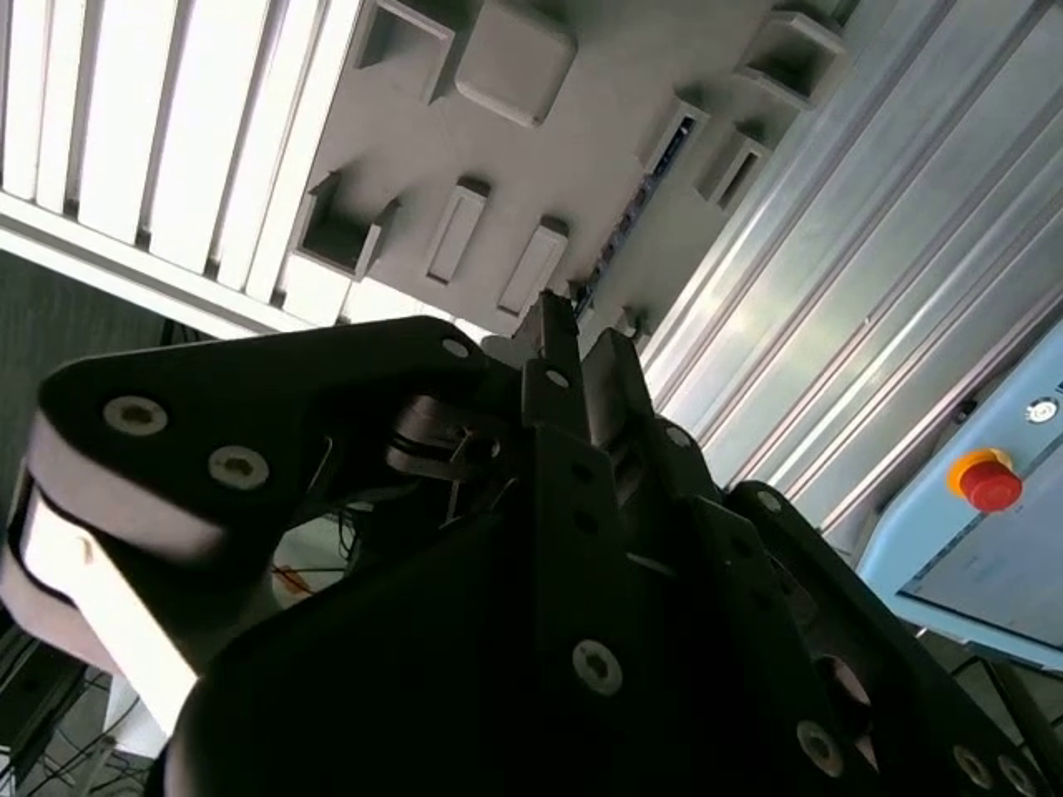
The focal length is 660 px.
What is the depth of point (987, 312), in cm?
37.4
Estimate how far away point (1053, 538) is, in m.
0.423
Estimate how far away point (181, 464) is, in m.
0.072
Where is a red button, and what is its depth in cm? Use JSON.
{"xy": [990, 485], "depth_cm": 37.2}
